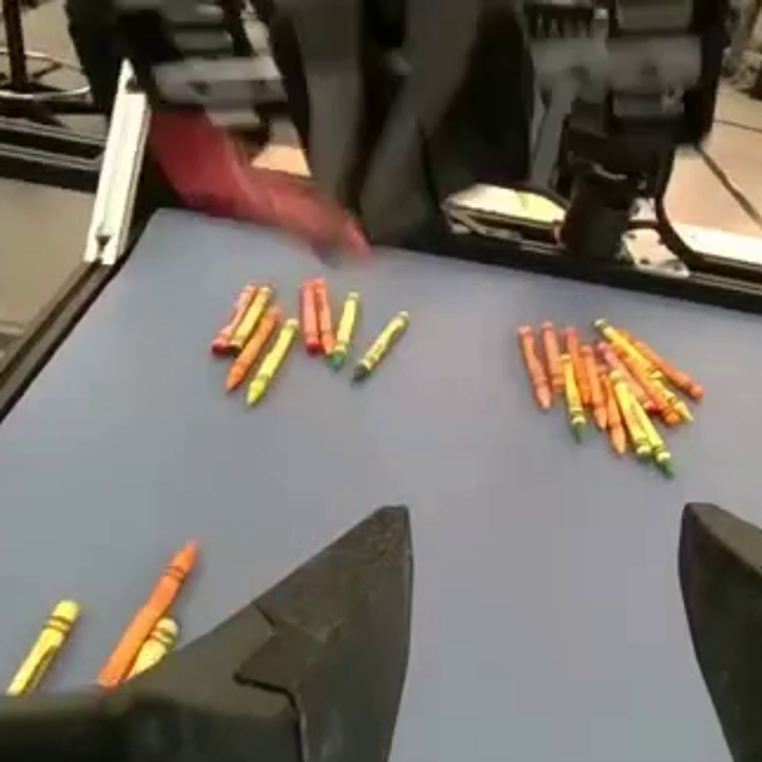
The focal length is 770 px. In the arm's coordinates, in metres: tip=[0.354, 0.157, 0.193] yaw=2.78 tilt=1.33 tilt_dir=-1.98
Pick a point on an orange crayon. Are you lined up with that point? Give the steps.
Orange crayon: at (185, 557)
Spot straight below the gripper: below the image
Gap right in the image ≈ -0.105 m
Gap up in the image ≈ 0.160 m
Image right, in the arm's axes = (cos(yaw), sin(yaw)) = (cos(2.78), sin(2.78)) = (-0.935, 0.354)
Image up, in the arm's axes = (-sin(yaw), cos(yaw)) = (-0.354, -0.935)
Move = gap right × image right + gap up × image up = -0.105 × (-0.935, 0.354) + 0.160 × (-0.354, -0.935) = (0.042, -0.187) m
Target = tip + move = (0.354, 0.157) + (0.042, -0.187) = (0.396, -0.030) m
Length of the move = √(0.042² + (-0.187)²) = 0.192 m
Lined up (within 0.02 m)? 0.192 ≥ 0.02, so no
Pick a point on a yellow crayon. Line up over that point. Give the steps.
Yellow crayon: at (64, 614)
Spot straight below the gripper: below the image
Gap right in the image ≈ -0.140 m
Gap up in the image ≈ 0.122 m
Image right, in the arm's axes = (cos(yaw), sin(yaw)) = (cos(2.78), sin(2.78)) = (-0.935, 0.354)
Image up, in the arm's axes = (-sin(yaw), cos(yaw)) = (-0.354, -0.935)
Move = gap right × image right + gap up × image up = -0.140 × (-0.935, 0.354) + 0.122 × (-0.354, -0.935) = (0.088, -0.164) m
Target = tip + move = (0.354, 0.157) + (0.088, -0.164) = (0.442, -0.007) m
Length of the move = √(0.088² + (-0.164)²) = 0.186 m
Lined up before moving (within 0.02 m)? 0.186 ≥ 0.02, so no
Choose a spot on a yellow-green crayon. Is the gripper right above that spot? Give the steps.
Yellow-green crayon: at (390, 333)
Spot straight below the gripper: below the image
Gap right in the image ≈ -0.036 m
Gap up in the image ≈ 0.377 m
Image right, in the arm's axes = (cos(yaw), sin(yaw)) = (cos(2.78), sin(2.78)) = (-0.935, 0.354)
Image up, in the arm's axes = (-sin(yaw), cos(yaw)) = (-0.354, -0.935)
Move = gap right × image right + gap up × image up = -0.036 × (-0.935, 0.354) + 0.377 × (-0.354, -0.935) = (-0.100, -0.365) m
Target = tip + move = (0.354, 0.157) + (-0.100, -0.365) = (0.254, -0.208) m
Length of the move = √((-0.100)² + (-0.365)²) = 0.378 m
Lined up (within 0.02 m)? 0.378 ≥ 0.02, so no
